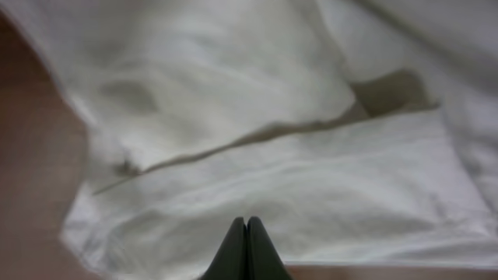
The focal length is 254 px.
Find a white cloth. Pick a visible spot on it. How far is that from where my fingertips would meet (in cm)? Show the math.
Where the fingertips would meet: at (247, 230), depth ≈ 9.5 cm
White cloth: at (256, 178), depth ≈ 14.5 cm
Ahead = object depth - fingertip depth = 14.5 - 9.5 = 5.0 cm
Right of the fingertips ≈ 0.5 cm
Down from the fingertips ≈ -1.2 cm
Total distance = sqrt(ahead^2 + right^2 + down^2) = sqrt(5.0^2 + 0.5^2 + (-1.2)^2) = 5.2 cm
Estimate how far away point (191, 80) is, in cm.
11.5
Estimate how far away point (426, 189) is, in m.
0.145
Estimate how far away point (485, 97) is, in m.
0.115
